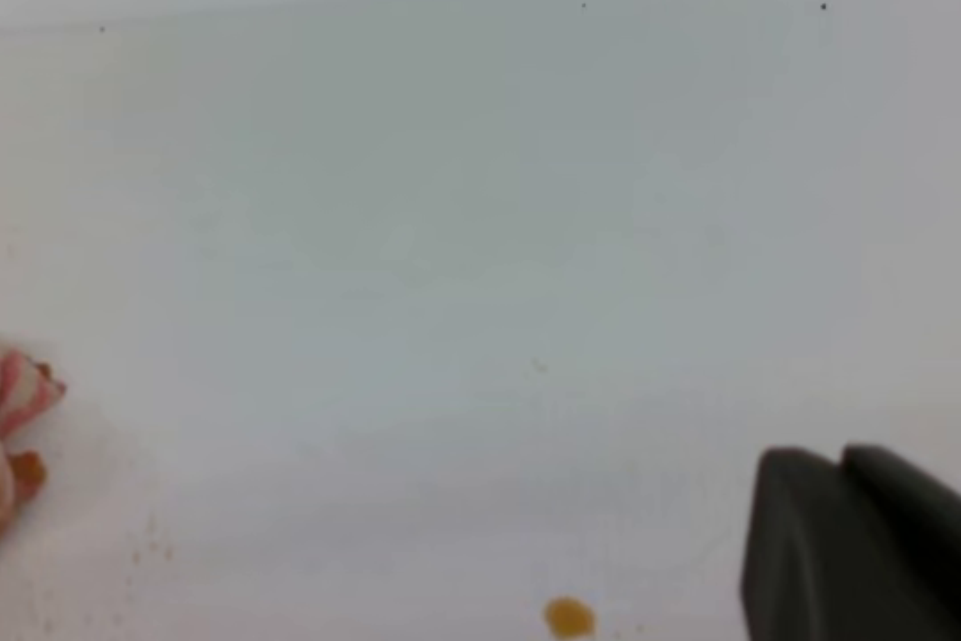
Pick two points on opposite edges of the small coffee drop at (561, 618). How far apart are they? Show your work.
True size ≈ 1.4 cm
Endpoints: (543, 618), (595, 618)
Apparent size = 595 - 543 = 52 px
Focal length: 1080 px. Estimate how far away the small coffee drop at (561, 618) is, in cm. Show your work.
Distance = focal length · true size / apparent size = 1080 · 1.4 / 52 = 29.1 cm
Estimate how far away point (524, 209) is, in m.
0.445
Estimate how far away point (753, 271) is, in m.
0.415
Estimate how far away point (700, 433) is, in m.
0.350
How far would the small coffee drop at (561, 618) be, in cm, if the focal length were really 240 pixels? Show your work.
Distance = focal length · true size / apparent size = 240 · 1.4 / 52 = 6.5 cm
